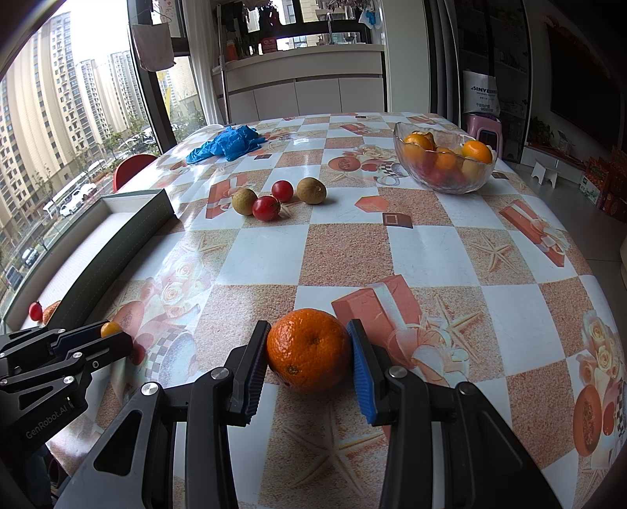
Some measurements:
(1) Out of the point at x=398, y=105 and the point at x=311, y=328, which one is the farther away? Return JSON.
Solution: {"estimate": "point at x=398, y=105"}
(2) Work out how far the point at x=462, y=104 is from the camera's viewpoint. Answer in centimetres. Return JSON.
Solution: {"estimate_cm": 102.4}
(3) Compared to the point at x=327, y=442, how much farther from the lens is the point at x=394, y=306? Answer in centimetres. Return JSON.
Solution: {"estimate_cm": 4.8}
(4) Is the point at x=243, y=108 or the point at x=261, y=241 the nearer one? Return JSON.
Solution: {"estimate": "point at x=261, y=241"}
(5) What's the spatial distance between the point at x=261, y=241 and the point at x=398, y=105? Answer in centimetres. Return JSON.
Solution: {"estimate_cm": 149.2}
